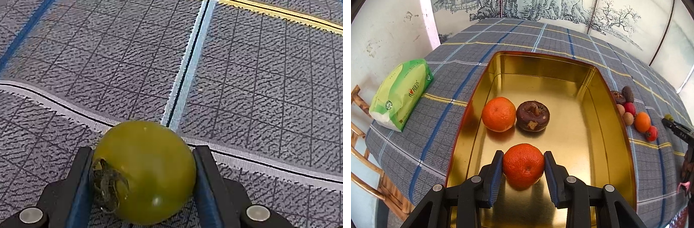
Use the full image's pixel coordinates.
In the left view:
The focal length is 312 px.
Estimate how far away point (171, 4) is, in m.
0.20
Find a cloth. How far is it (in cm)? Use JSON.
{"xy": [271, 58], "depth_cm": 16.3}
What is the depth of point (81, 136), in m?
0.14
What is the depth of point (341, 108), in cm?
13.9
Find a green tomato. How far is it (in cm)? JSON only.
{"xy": [143, 172], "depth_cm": 9.5}
